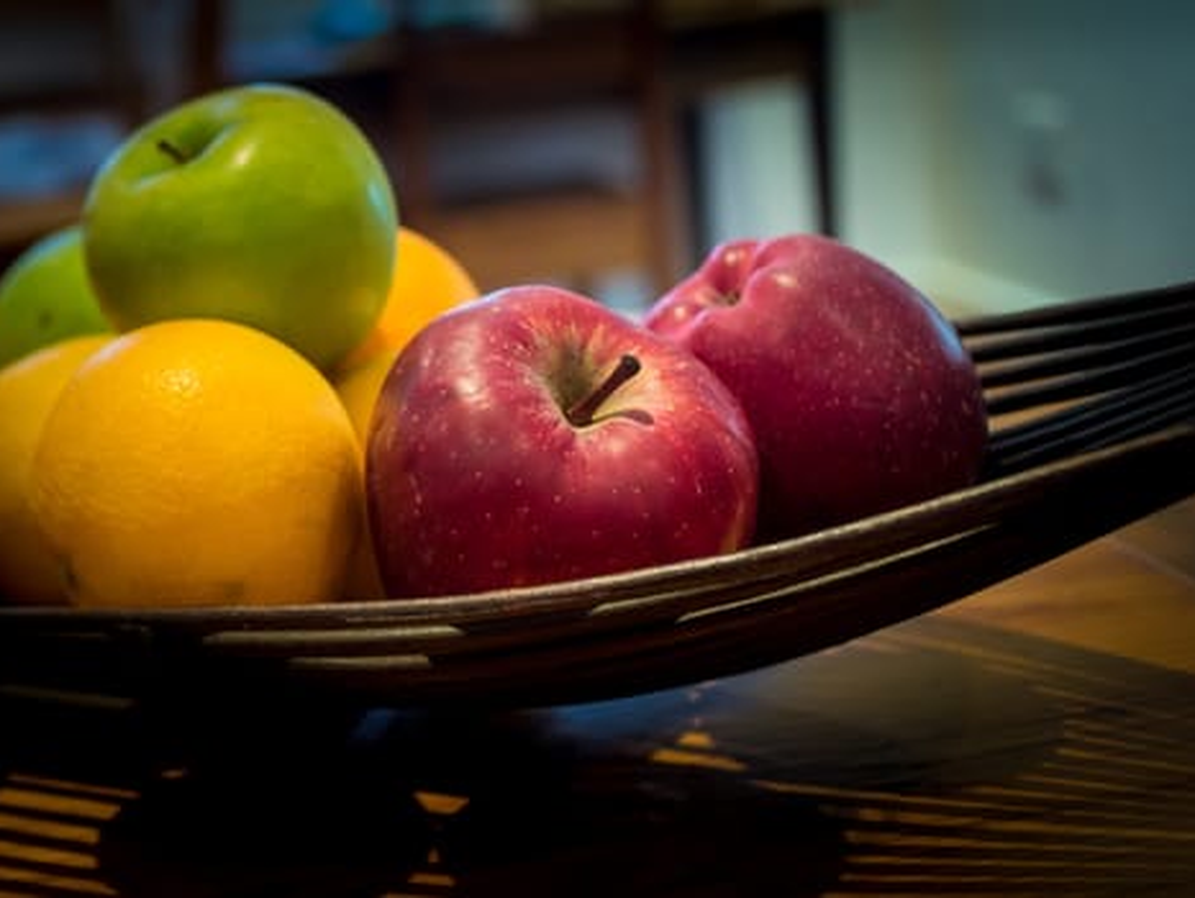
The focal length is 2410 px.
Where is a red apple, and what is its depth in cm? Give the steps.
Pixel: (547, 450)
Opposite edges: (367, 455), (752, 445)
Span in pixels = √((752 - 367)² + (455 - 445)²) = 385 px
Real span ≈ 8.0 cm
Distance from the camera = focal length × real span / span in pixels = 2410 × 8.0 / 385 = 50.1 cm
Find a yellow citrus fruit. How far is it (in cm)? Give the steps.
Pixel: (198, 473)
Opposite edges: (34, 460), (360, 486)
Span in pixels = √((360 - 34)² + (486 - 460)²) = 327 px
Real span ≈ 7.1 cm
Distance from the camera = focal length × real span / span in pixels = 2410 × 7.1 / 327 = 52.3 cm
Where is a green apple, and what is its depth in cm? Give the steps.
Pixel: (247, 221)
Opposite edges: (85, 203), (393, 234)
Span in pixels = √((393 - 85)² + (234 - 203)²) = 310 px
Real span ≈ 7.5 cm
Distance from the camera = focal length × real span / span in pixels = 2410 × 7.5 / 310 = 58.3 cm
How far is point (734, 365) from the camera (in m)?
0.54
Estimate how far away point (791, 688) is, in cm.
55.5
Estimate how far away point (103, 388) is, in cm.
53.6
